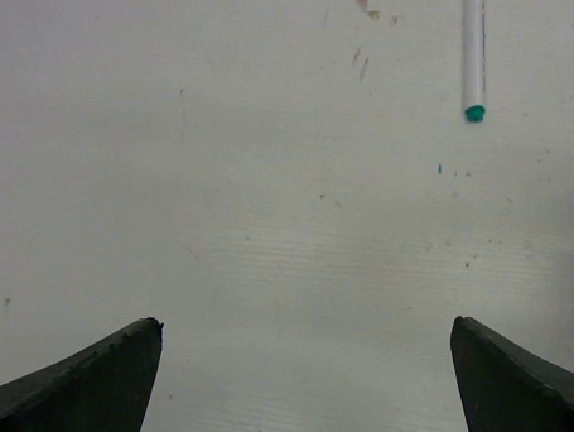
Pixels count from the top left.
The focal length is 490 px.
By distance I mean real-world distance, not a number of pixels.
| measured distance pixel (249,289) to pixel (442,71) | 193 mm |
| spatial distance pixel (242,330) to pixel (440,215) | 146 mm |
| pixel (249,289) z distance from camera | 319 mm |
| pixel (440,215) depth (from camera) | 306 mm |
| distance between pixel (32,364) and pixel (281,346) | 167 mm |
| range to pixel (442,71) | 325 mm |
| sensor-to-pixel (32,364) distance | 335 mm |
